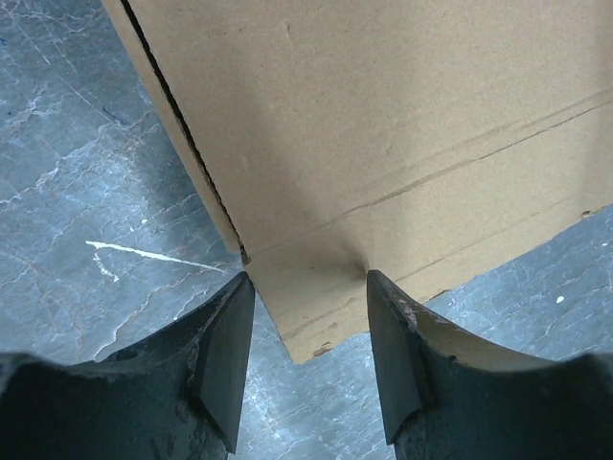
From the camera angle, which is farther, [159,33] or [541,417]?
[159,33]

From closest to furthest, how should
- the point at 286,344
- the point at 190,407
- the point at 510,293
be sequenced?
the point at 190,407 → the point at 286,344 → the point at 510,293

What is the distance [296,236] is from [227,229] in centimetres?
2.4

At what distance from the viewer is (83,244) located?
17.7cm

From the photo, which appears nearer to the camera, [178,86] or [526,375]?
[526,375]

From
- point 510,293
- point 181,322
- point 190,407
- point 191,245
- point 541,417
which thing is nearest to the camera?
point 541,417

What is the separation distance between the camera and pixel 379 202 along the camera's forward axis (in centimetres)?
13.5

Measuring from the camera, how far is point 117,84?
0.154 m

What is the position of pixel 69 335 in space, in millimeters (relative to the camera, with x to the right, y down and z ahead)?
(-127, 56, 193)

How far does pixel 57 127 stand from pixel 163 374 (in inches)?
5.58

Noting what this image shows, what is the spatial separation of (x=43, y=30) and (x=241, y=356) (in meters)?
0.142

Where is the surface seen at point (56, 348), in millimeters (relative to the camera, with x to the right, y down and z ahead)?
(-134, 62, 194)

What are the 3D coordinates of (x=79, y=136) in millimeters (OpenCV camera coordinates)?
(-99, -40, 158)

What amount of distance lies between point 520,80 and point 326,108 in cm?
7.3

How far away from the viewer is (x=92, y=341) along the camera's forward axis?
7.81 inches

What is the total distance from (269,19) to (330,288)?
9.4 centimetres

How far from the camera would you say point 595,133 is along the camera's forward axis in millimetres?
153

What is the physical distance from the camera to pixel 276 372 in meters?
0.247

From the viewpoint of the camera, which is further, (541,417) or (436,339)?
(436,339)

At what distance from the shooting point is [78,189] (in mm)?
166

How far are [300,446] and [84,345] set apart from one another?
0.177m

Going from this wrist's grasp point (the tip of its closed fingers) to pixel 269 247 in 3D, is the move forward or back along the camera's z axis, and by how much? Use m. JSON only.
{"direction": "back", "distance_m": 0.018}

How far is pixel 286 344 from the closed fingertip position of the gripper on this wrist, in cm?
2.9

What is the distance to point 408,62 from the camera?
0.383ft

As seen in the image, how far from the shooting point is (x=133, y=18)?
0.096 meters

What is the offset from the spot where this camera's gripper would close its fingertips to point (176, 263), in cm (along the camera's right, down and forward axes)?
(-6.8, -0.2, 4.5)

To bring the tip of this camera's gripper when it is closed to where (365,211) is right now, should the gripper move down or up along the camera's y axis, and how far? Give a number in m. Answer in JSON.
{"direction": "up", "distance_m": 0.026}
